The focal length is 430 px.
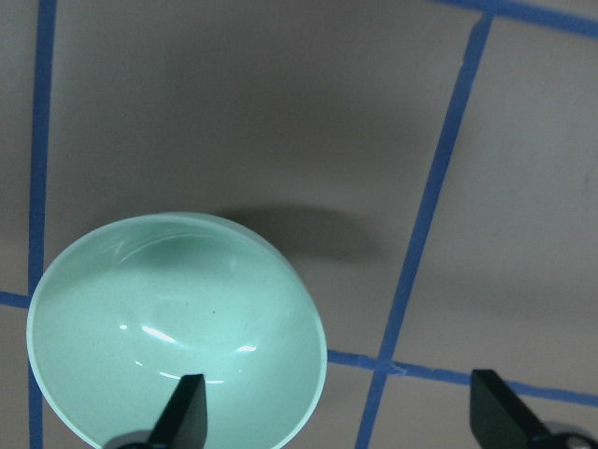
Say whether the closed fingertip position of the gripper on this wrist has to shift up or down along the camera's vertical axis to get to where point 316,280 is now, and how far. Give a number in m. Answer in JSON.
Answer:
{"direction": "up", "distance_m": 0.023}

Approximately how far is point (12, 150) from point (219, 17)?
143 millimetres

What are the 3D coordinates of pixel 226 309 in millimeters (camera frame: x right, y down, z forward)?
(-46, 51, 269)

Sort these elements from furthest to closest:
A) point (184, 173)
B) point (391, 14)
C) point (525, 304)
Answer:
point (525, 304) → point (184, 173) → point (391, 14)

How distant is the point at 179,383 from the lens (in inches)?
5.36

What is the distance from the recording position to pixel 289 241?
0.268 meters

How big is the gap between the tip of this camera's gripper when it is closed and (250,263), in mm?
114

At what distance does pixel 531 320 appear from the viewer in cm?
28.1

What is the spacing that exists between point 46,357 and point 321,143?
185mm

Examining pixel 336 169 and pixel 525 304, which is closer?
pixel 336 169

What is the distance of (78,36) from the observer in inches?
9.30

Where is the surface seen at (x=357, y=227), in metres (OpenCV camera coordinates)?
(0.034, 0.001, 0.265)

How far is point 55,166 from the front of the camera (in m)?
0.255

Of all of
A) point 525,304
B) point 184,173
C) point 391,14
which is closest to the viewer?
point 391,14

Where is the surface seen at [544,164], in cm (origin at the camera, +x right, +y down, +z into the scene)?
(14.2, -3.6, 25.4)

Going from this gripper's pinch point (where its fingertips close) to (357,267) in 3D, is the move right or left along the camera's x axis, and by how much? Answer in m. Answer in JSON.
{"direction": "right", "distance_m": 0.023}

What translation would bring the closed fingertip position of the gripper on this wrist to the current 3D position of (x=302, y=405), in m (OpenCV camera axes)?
(-0.012, 0.037, 0.067)

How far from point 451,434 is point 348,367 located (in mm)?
92

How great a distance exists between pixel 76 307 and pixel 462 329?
234 millimetres

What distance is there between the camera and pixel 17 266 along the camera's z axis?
0.895 ft

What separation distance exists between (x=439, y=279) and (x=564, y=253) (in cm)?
7.8

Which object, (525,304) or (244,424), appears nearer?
(244,424)

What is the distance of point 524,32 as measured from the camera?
23.5 cm

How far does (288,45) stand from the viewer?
0.778 ft

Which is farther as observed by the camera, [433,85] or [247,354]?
[247,354]

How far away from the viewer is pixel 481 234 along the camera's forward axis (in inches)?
10.47

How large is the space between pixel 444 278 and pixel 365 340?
2.55 inches
